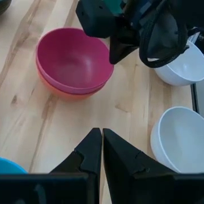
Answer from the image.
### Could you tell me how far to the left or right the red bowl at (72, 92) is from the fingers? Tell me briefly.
Measured left/right from the fingertips, the red bowl at (72, 92) sits 1.3 in to the left.

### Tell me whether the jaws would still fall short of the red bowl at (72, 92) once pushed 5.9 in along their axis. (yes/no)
yes

